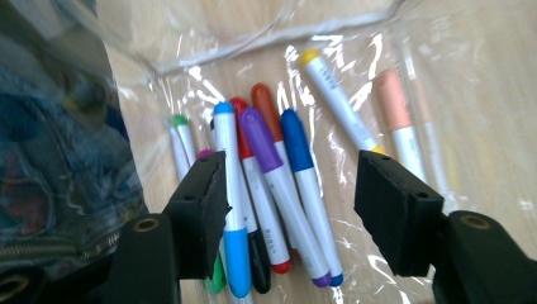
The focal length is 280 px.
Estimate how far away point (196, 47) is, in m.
0.221
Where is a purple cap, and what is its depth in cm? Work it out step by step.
Pixel: (257, 134)
Edges: (246, 108), (273, 169)
Size in the image = √((273 − 246)² + (169 − 108)²) = 67 px
True size ≈ 4.7 cm
Depth = focal length × true size ÷ size in the image = 280 × 4.7 ÷ 67 = 19.6 cm
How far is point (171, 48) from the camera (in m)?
0.221
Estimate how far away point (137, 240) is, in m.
0.062
